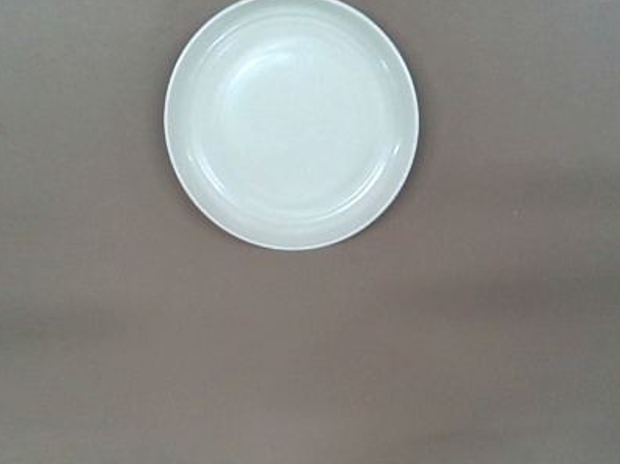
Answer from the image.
* **lens-to-spot at pixel (522, 259) distance:** 522 millimeters
* **lens-to-spot at pixel (524, 64) distance:** 480 millimeters
* **lens-to-spot at pixel (84, 232) distance:** 525 millimeters
* **lens-to-spot at pixel (480, 134) distance:** 495 millimeters
